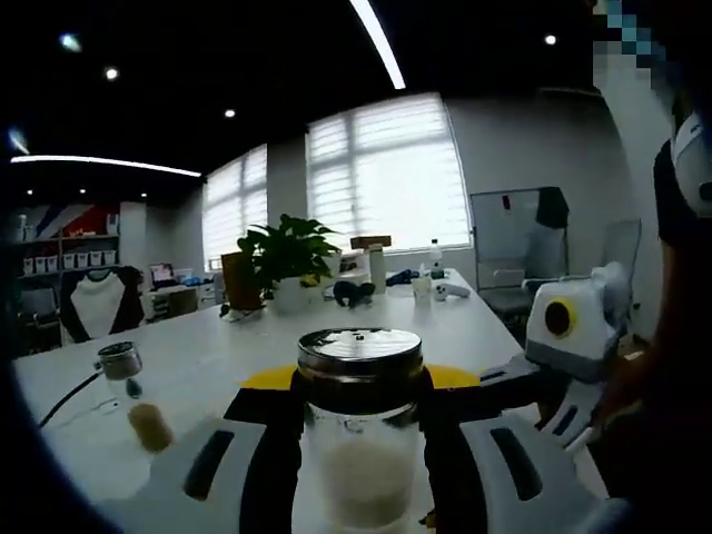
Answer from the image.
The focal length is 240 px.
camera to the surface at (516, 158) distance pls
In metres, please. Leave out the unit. 1.75
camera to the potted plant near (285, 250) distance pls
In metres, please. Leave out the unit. 0.80
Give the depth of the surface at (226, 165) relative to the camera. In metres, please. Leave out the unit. 3.22
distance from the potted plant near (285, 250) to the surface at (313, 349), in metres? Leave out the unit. 0.77
